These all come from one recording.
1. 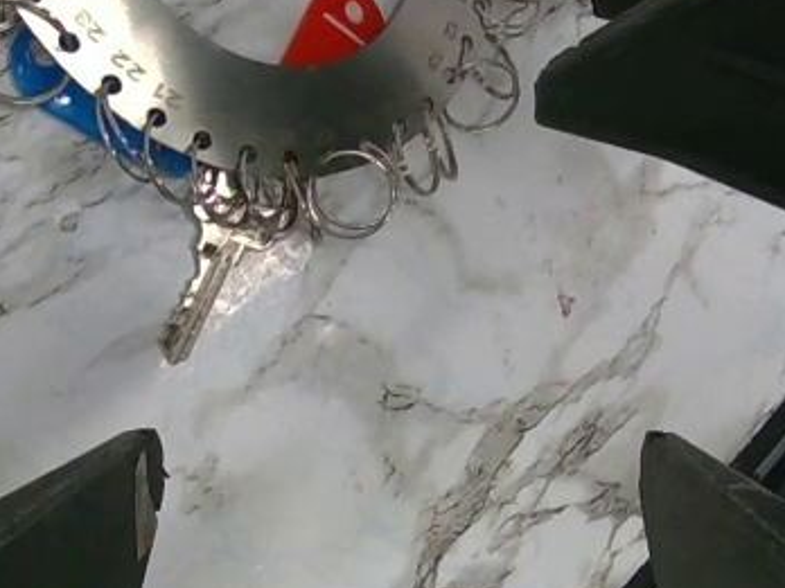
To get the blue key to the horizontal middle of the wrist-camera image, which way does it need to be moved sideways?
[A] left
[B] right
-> B
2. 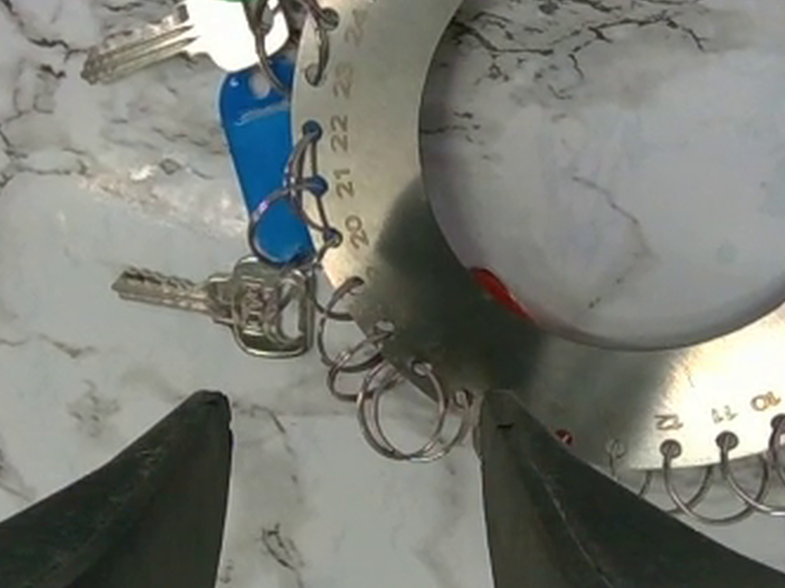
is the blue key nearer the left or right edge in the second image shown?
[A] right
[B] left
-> B
